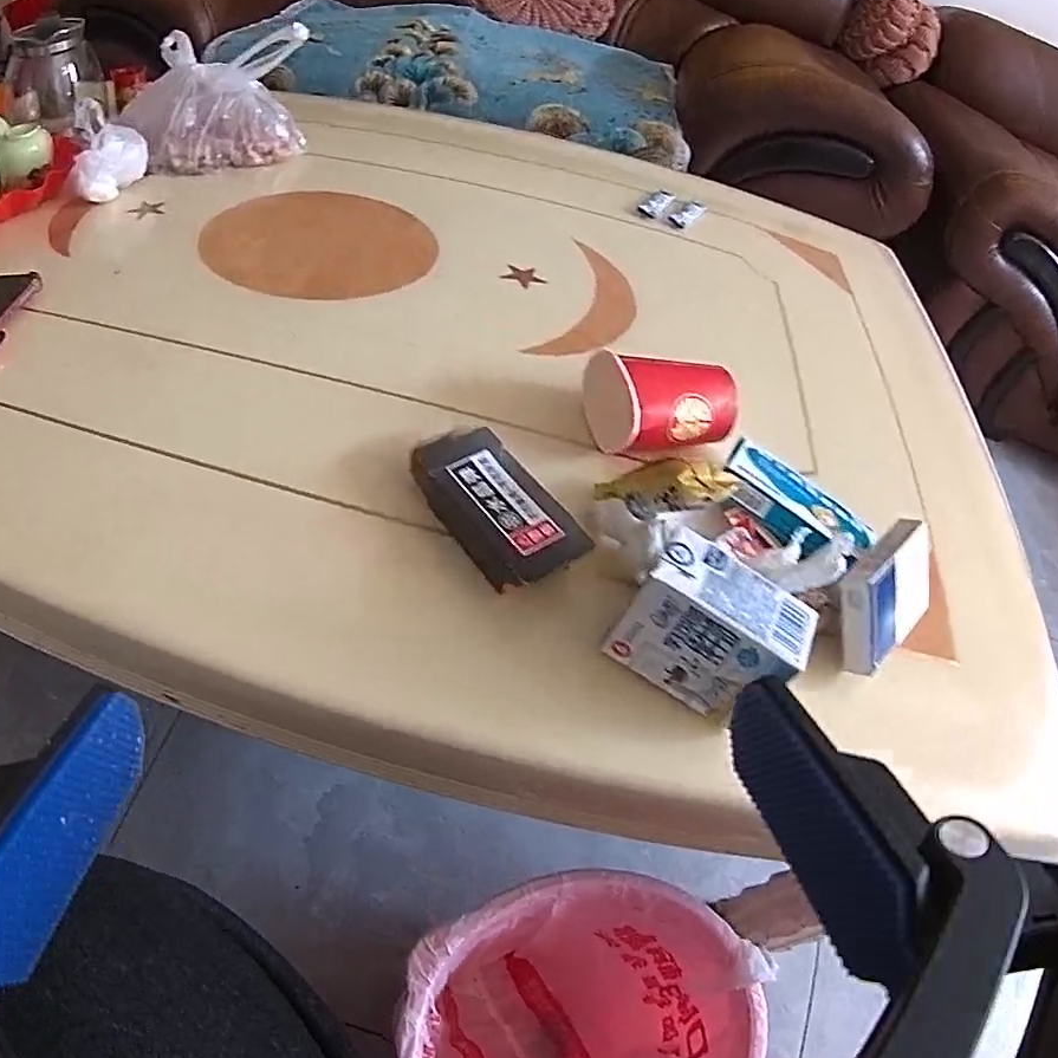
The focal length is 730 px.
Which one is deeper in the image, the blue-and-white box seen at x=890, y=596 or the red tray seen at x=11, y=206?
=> The red tray.
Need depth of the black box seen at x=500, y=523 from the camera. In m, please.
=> 0.37m.
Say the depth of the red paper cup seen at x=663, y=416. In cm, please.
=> 41cm.
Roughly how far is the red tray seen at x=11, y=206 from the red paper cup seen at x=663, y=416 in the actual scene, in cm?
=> 61cm.
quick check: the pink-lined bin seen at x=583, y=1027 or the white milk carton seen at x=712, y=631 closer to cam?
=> The white milk carton.
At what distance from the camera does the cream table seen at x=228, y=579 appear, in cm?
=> 36cm.
